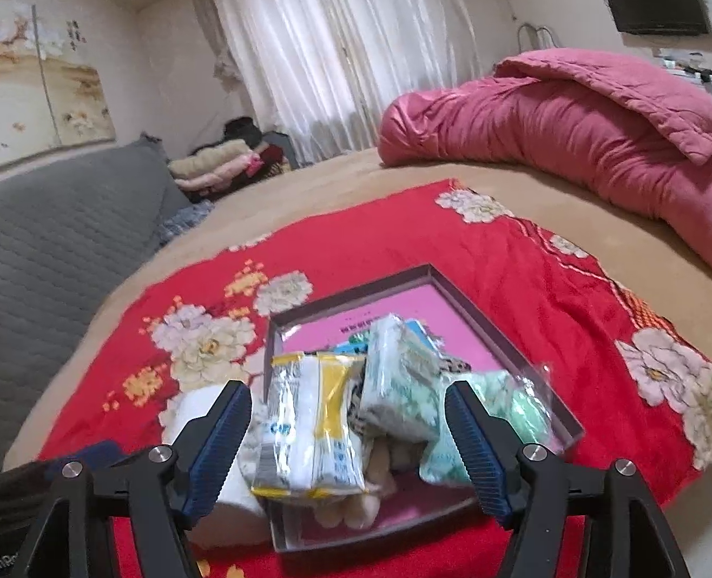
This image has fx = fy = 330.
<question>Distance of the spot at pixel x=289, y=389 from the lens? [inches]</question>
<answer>9.0</answer>
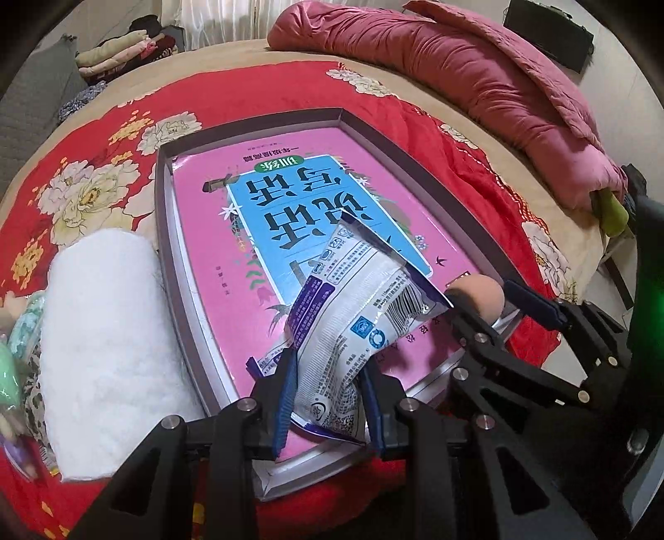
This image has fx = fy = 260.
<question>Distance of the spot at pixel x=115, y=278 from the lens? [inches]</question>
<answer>3.5</answer>
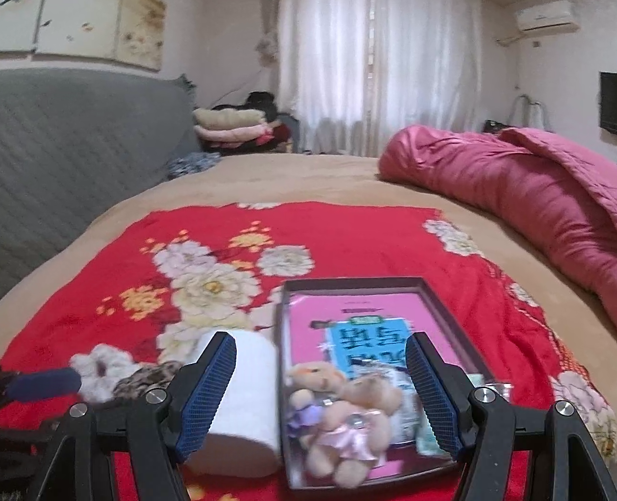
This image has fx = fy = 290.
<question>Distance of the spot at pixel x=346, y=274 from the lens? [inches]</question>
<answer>21.0</answer>
